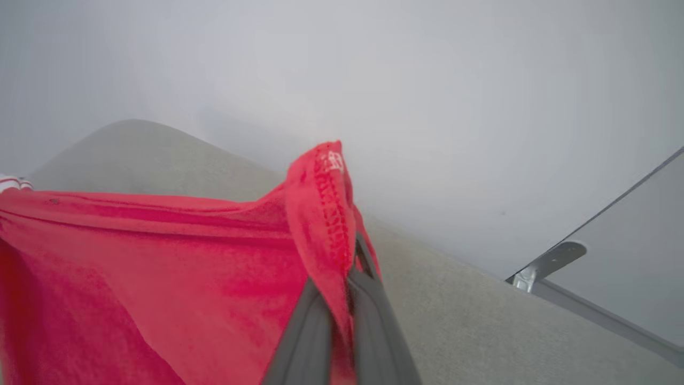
1. Could you estimate how far the surface at (246, 177) is from the camera? Reply in plain English.
The picture puts the surface at (246, 177) at a depth of 435 mm.
2. Which is nearest the camera out of the surface at (440, 261) and the surface at (95, 149)? Reply in plain English.
Of the surface at (95, 149) and the surface at (440, 261), the one nearer the lens is the surface at (440, 261).
3. distance camera the surface at (466, 279)
Reply in plain English.
Looking through the camera, the surface at (466, 279) is about 346 mm away.
